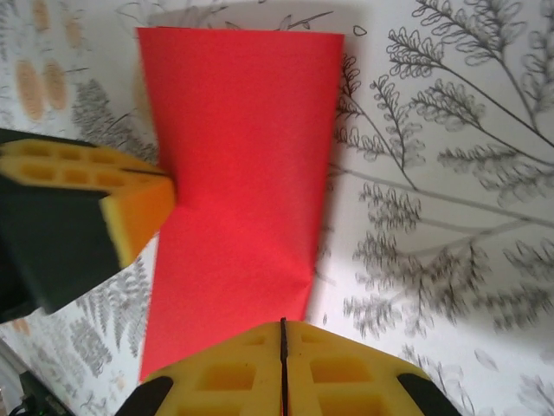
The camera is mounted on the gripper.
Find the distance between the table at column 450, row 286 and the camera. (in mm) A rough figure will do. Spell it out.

Ninety-five millimetres

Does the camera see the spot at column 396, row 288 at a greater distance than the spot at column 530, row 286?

Yes

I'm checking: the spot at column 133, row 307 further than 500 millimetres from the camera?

No

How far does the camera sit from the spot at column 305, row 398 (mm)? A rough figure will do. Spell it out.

Fifty-six millimetres

